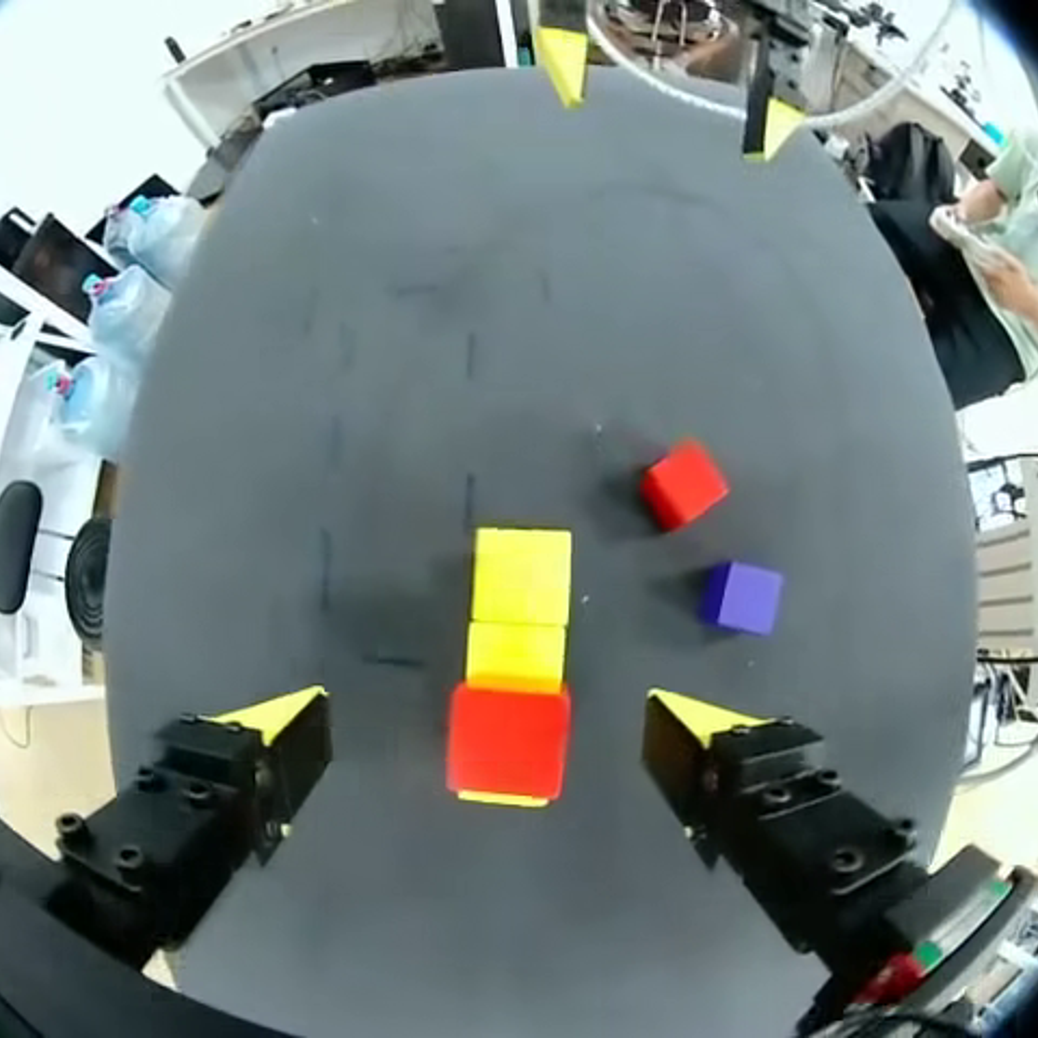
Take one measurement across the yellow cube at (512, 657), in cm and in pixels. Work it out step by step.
Actual size ≈ 3.1 cm
Endpoints: (467, 656), (562, 660)
Apparent size = √((562 − 467)² + (660 − 656)²) = 95 px
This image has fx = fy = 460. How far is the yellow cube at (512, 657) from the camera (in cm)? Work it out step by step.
Depth = focal length × actual size / apparent size = 460 × 3.1 / 95 = 15.0 cm
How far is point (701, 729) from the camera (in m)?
0.078
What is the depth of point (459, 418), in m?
0.256
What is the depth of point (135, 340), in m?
0.963
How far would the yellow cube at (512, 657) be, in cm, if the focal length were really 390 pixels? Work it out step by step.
Depth = focal length × actual size / apparent size = 390 × 3.1 / 95 = 12.7 cm
